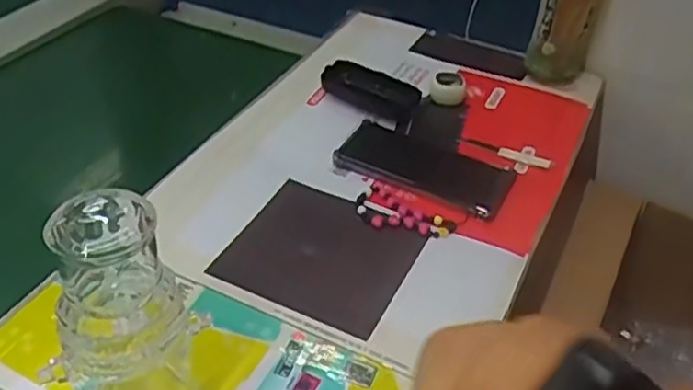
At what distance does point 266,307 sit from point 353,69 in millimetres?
331

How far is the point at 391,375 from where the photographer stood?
0.498 meters

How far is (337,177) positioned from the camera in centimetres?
67.2

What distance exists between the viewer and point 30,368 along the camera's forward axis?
0.490 meters

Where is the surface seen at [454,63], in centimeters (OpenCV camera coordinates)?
(13.1, -15.9, 84.7)

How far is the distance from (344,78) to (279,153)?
114mm

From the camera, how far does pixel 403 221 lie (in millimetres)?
619

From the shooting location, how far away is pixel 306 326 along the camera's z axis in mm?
529

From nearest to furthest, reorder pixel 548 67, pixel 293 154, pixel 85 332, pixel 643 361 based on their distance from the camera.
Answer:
1. pixel 85 332
2. pixel 293 154
3. pixel 548 67
4. pixel 643 361

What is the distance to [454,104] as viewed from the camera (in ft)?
2.530

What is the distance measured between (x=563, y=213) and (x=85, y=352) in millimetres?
663

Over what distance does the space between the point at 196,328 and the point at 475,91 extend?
48.0 centimetres

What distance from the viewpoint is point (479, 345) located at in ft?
0.528

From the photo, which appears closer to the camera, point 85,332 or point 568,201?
point 85,332

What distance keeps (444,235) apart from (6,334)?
35.7cm

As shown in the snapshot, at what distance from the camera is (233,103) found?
0.779 meters

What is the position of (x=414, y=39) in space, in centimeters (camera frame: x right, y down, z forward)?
(8.5, -19.5, 87.2)

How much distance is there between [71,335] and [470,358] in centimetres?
28.5

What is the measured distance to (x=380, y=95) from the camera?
75.0cm

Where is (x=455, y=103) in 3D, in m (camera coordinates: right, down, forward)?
(0.121, -0.101, 0.771)

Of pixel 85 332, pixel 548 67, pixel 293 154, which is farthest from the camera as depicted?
pixel 548 67

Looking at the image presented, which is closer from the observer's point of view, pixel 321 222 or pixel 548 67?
pixel 321 222

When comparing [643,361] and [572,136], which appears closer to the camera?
[572,136]
